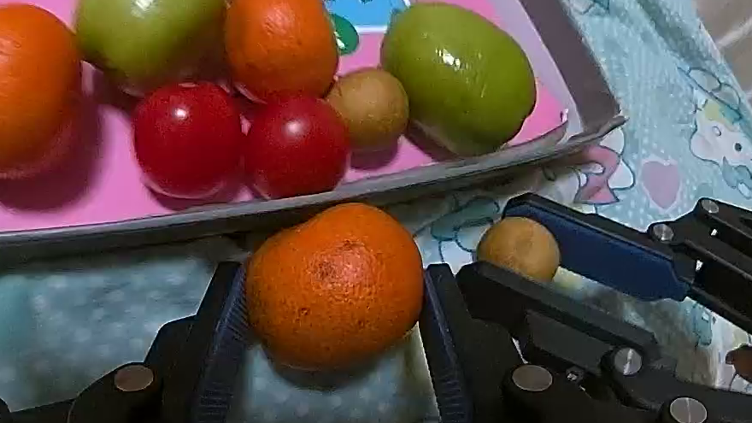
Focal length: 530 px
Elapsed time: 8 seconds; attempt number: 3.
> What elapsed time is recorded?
8 seconds
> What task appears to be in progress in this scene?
Grippers appear to be moving fruit into or out of a shallow tray.
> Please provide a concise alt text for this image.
Two black grippers hold round fruits beside a pink-lined tray of assorted produce on a patterned cloth.
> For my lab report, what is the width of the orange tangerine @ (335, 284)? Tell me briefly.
I'd say 4.0 centimeters.
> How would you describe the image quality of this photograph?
The image is somewhat soft and grainy, with bright highlights on the glossy surfaces.
